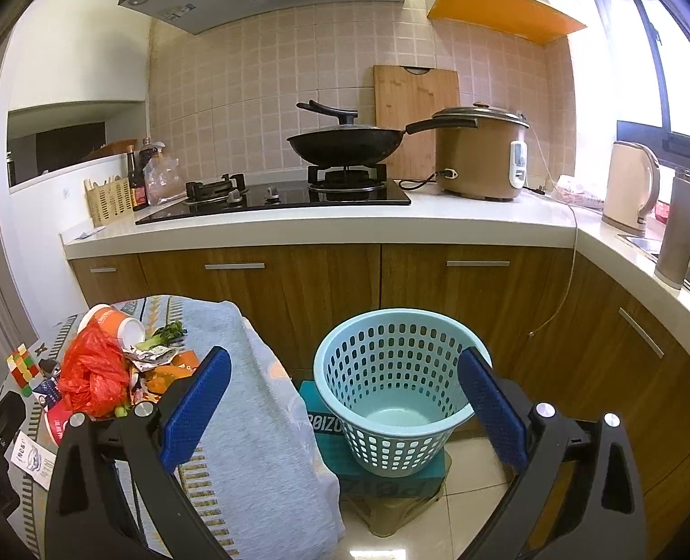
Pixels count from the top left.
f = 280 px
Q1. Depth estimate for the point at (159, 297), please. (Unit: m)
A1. 0.456 m

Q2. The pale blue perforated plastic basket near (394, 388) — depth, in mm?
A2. 568 mm

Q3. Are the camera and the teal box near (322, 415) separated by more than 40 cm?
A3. yes

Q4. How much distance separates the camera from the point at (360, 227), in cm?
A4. 48.4 cm

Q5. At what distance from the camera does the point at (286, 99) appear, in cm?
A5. 86.8 cm

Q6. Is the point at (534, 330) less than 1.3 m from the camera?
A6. yes

